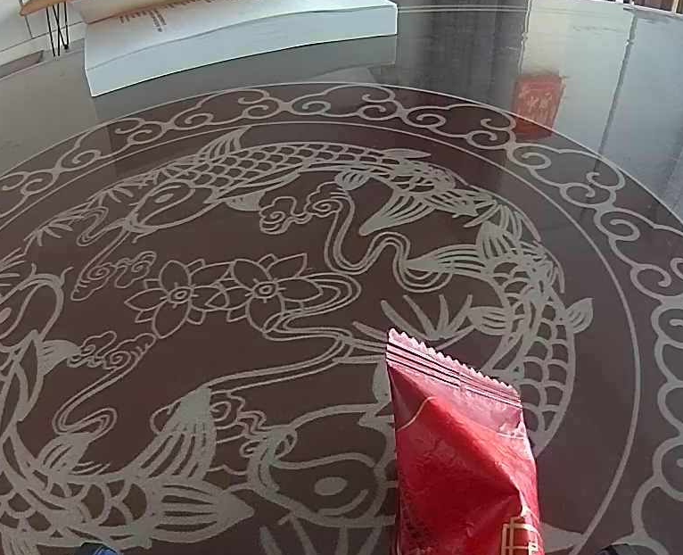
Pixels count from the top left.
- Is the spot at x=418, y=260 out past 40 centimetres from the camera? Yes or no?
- No
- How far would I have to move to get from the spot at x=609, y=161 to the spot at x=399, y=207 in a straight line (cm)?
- 11.4 centimetres
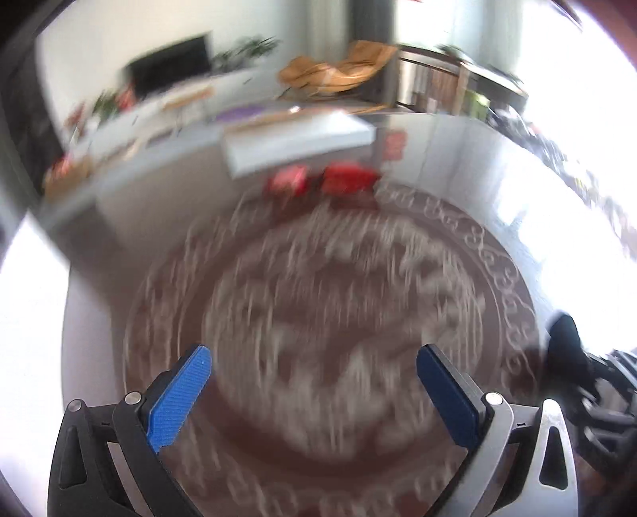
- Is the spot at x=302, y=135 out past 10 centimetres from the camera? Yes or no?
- Yes
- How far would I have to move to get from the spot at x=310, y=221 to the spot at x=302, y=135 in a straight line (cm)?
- 15.9 centimetres
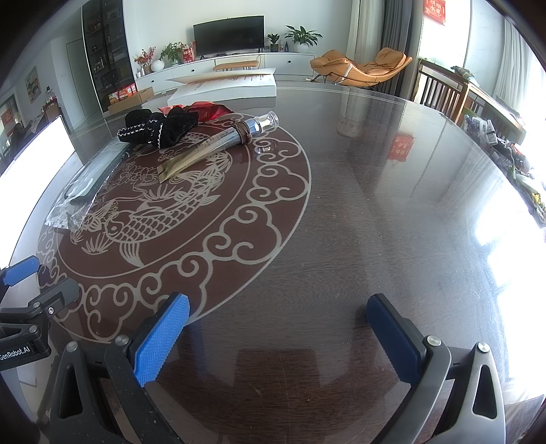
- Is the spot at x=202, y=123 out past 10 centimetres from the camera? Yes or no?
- Yes
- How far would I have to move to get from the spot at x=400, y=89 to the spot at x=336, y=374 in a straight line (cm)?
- 249.9 centimetres
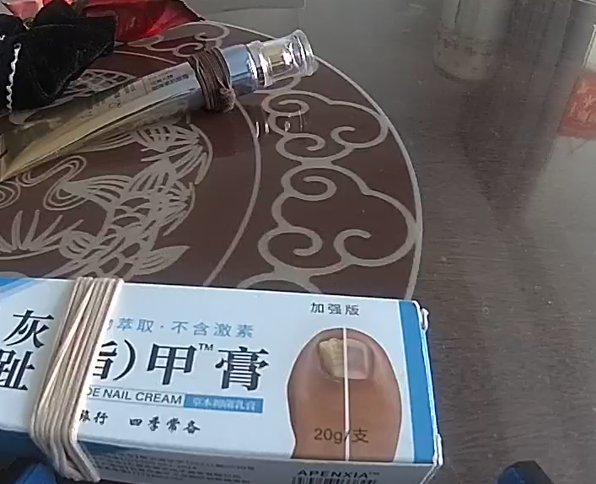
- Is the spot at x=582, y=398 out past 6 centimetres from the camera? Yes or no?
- Yes
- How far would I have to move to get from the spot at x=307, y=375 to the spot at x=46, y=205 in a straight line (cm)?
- 11.6 centimetres
